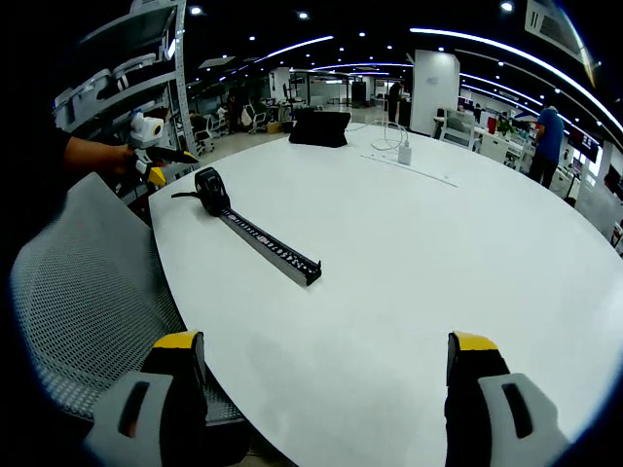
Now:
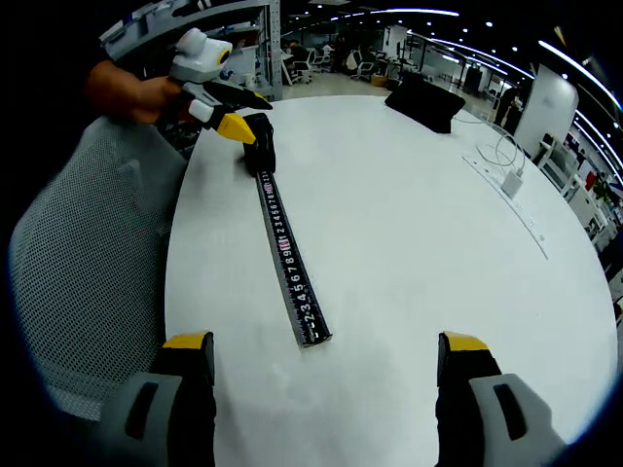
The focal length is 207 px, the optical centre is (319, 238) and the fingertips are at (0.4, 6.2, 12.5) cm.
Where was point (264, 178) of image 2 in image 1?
[225, 213]
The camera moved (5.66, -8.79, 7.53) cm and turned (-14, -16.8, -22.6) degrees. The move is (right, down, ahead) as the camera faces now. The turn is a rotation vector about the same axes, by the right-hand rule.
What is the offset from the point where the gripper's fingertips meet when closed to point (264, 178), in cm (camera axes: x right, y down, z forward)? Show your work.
In image 1: (225, 213)
Lens distortion: too large to triangulate
Depth by eye ≈ 27.6 cm
Right of the camera ≈ -7.8 cm
Down from the camera ≈ -8.5 cm
Offset = (right, down, depth) - fingertips = (-7.8, -8.5, 27.6) - (0.4, 6.2, 12.5) = (-8.2, -14.7, 15.1) cm
If I closed now, would that point be between the fingertips? no
